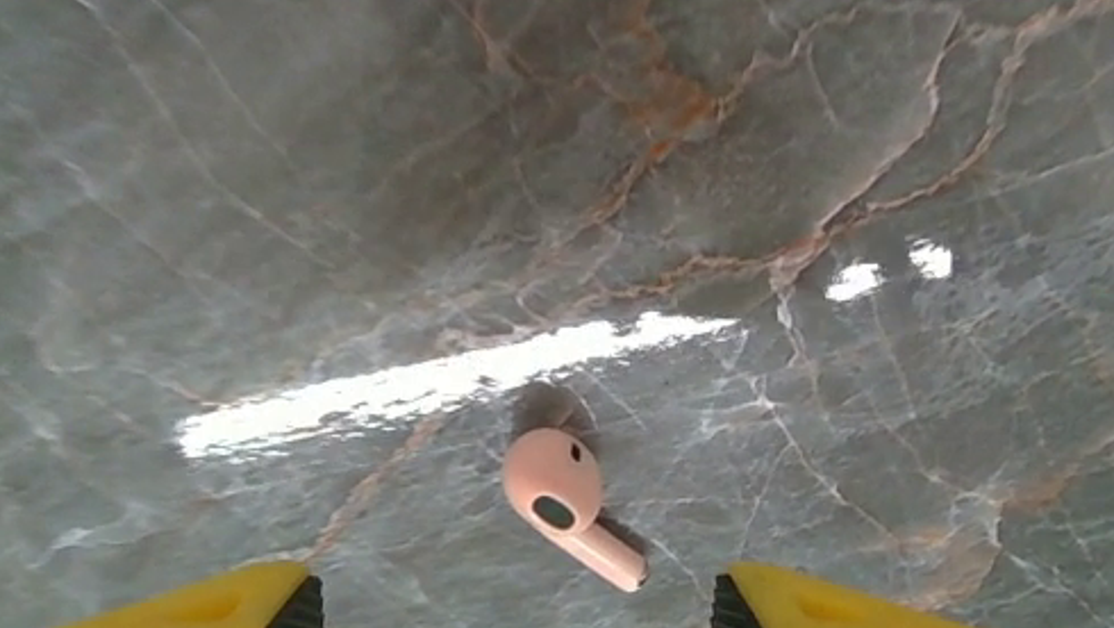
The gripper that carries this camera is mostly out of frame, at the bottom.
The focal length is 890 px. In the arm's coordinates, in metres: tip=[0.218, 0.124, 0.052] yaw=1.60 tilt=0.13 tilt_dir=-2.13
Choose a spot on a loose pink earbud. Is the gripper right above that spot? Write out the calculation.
Loose pink earbud: pixel (569, 508)
Where the gripper would land: (545, 417)
Gap right in the picture: about 0.004 m
Gap up in the picture: about -0.008 m
Picture right, in the arm's axes = (cos(yaw), sin(yaw)) = (cos(1.60), sin(1.60)) = (-0.029, 1.000)
Picture up, in the arm's axes = (-sin(yaw), cos(yaw)) = (-1.000, -0.029)
Move = gap right * picture right + gap up * picture up = 0.004 * (-0.029, 1.000) + (-0.008) * (-1.000, -0.029) = (0.008, 0.004) m
New position = tip + move = (0.218, 0.124) + (0.008, 0.004) = (0.226, 0.128) m
Length of the move = sqrt(0.008^2 + 0.004^2) = 0.009 m
Lined up (within 0.02 m)? 0.009 < 0.02, so yes
